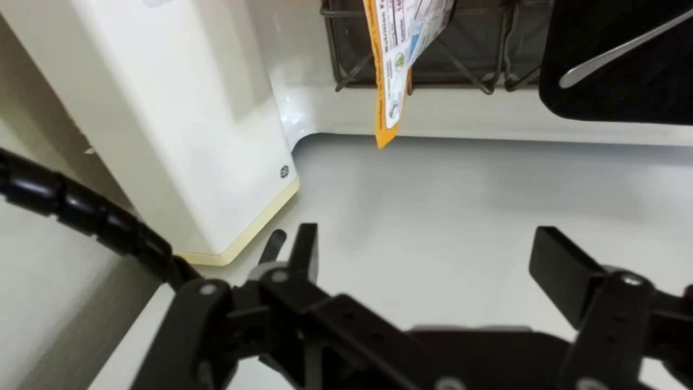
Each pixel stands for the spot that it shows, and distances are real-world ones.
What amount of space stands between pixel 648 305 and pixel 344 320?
0.255 feet

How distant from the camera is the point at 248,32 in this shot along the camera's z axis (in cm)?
38.9

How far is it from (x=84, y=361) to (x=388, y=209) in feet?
1.395

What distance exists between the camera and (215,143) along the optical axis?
38.4 centimetres

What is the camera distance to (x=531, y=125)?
0.525 m

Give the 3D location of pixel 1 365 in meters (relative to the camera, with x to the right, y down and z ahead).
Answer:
(-0.364, 0.178, 0.417)

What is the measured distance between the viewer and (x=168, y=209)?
0.391m

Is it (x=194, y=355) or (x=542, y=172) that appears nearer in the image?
(x=194, y=355)

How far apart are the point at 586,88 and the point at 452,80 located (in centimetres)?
18.4

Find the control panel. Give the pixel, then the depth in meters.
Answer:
(216,108), 0.375 meters

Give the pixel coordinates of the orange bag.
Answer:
(398, 60)

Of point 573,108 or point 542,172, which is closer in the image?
point 573,108

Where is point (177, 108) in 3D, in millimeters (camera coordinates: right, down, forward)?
(-146, -75, 339)

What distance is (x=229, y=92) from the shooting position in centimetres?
38.5

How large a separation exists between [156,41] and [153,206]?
0.529ft

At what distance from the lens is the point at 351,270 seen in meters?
0.440

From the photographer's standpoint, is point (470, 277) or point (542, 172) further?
point (542, 172)

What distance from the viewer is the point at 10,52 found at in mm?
393

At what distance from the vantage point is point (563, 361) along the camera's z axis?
7.6cm
